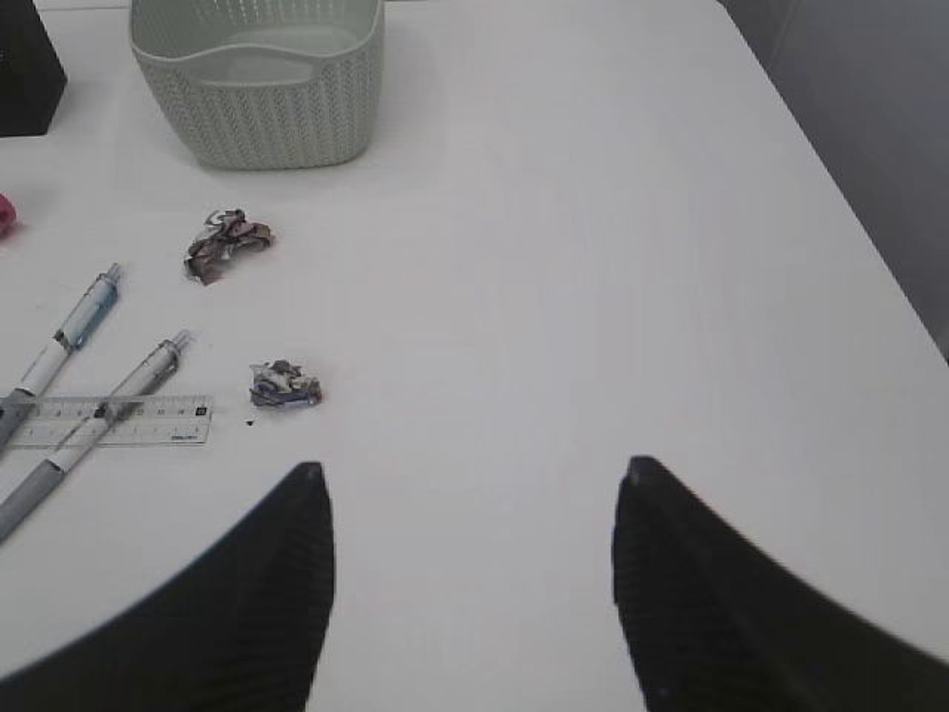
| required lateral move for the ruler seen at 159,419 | Left |
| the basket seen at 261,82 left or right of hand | Left |
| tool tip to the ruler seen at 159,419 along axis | 0.228 metres |
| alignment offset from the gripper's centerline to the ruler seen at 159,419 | 0.156 metres left, then 0.125 metres down |
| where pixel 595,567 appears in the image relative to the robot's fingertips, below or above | Below |
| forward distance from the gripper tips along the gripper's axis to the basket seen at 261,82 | 0.360 metres |
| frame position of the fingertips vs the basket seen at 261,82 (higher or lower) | Lower |
